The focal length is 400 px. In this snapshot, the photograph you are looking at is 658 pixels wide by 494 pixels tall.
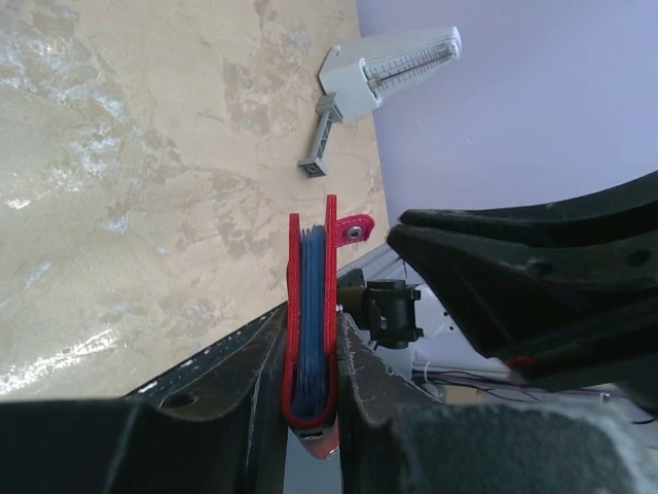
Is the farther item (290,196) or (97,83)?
(290,196)

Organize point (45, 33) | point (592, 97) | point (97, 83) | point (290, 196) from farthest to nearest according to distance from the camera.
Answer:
1. point (592, 97)
2. point (290, 196)
3. point (97, 83)
4. point (45, 33)

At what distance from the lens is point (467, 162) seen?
738mm

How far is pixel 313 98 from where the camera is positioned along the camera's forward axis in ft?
1.98

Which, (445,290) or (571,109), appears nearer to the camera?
(445,290)

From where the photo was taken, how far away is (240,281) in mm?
458

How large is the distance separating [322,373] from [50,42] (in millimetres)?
341

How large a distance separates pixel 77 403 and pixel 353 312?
21.22 inches

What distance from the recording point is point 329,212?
13.7cm

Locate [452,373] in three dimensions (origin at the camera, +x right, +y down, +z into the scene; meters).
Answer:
(0.247, 0.258, 0.840)

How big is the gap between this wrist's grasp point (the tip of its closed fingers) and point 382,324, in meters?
0.38

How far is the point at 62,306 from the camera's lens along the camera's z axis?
0.30 m

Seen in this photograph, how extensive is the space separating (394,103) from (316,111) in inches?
9.07

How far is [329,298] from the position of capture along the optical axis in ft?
0.40

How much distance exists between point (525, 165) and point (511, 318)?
23.24 inches

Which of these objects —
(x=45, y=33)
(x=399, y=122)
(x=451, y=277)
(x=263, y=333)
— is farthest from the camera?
(x=399, y=122)

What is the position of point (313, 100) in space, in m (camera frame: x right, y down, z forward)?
(-0.034, -0.226, 0.603)

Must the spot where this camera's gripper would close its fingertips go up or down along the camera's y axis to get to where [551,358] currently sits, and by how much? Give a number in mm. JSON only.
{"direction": "down", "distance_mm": 23}

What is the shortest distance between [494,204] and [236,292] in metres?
0.51

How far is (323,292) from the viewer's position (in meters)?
0.13

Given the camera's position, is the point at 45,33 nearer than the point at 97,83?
Yes

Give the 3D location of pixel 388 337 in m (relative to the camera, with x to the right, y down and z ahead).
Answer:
(0.067, 0.111, 0.512)

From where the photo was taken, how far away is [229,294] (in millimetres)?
443

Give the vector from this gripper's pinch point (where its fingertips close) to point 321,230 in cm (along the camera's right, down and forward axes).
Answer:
(0.3, -3.1, -1.0)

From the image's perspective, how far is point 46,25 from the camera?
29.9 cm

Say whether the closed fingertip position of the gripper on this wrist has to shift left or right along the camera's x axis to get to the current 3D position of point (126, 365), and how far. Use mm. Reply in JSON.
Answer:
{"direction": "left", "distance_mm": 170}

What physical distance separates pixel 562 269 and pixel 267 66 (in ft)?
1.55
